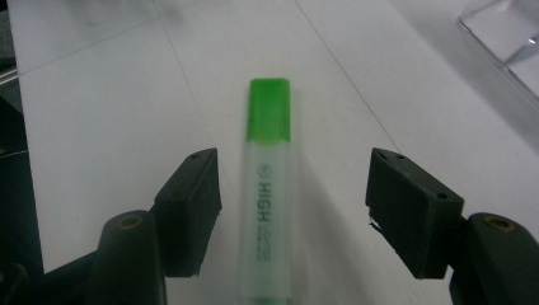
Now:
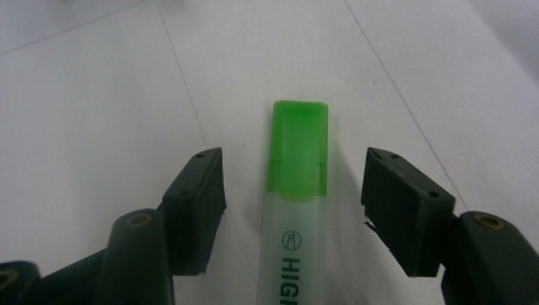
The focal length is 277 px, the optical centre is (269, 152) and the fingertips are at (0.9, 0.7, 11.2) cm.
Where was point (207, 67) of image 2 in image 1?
[201, 63]
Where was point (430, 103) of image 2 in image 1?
[368, 77]
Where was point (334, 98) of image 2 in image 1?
[295, 77]
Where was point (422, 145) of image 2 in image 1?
[367, 111]
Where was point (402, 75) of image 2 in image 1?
[346, 59]
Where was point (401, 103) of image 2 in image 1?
[346, 78]
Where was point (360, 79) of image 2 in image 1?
[314, 63]
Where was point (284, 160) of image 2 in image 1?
[257, 120]
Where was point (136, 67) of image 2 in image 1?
[147, 67]
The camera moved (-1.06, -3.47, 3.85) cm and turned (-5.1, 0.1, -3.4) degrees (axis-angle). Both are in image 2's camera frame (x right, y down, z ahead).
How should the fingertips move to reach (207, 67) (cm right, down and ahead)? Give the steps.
Match in image 1: (201, 63)
Lens distortion: small
Corrected for the turn = (201, 63) rotated by (5.1, -0.1, 3.4) degrees = (204, 31)
Parallax in y = 31 - 67 = -36 px
Pixels from centre = 31 - 152 = -121 px
Depth = (focal length × move down - pixels from centre × move ahead) / parallax = (277 × (-3.47) - (-121) × 3.85) / (-36) = (-961.19 - (-465.85)) / (-36) = -495.34 / (-36) = 13.8 cm
Right of the camera = (x - centre x) × depth / focal length = (207 - 269) × 13.8 / 277 = -3.1 cm
Down from the camera = (y - centre y) × depth / focal length = (67 - 152) × 13.8 / 277 = -4.2 cm
From the fingertips = (right, down, depth) - fingertips = (-3.1, -4.2, 13.8) - (0.9, 0.7, 11.2) = (-4.0, -4.9, 2.6) cm
Between the fingers? no
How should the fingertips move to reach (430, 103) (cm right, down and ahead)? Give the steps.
Match in image 1: (368, 77)
Lens distortion: small
Corrected for the turn = (368, 77) rotated by (5.1, -0.1, 3.4) degrees = (375, 56)
Parallax in x = 375 - 430 = -55 px
Pixels from centre = 375 - 269 = 106 px
Depth = (focal length × move right - pixels from centre × move ahead) / parallax = (277 × (-1.06) - 106 × 3.85) / (-55) = (-293.62 - 408.1) / (-55) = -701.72 / (-55) = 12.8 cm
Right of the camera = (x - centre x) × depth / focal length = (430 - 269) × 12.8 / 277 = 7.4 cm
Down from the camera = (y - centre y) × depth / focal length = (103 - 152) × 12.8 / 277 = -2.3 cm
From the fingertips = (right, down, depth) - fingertips = (7.4, -2.3, 12.8) - (0.9, 0.7, 11.2) = (6.5, -3.0, 1.6) cm
Between the fingers? no
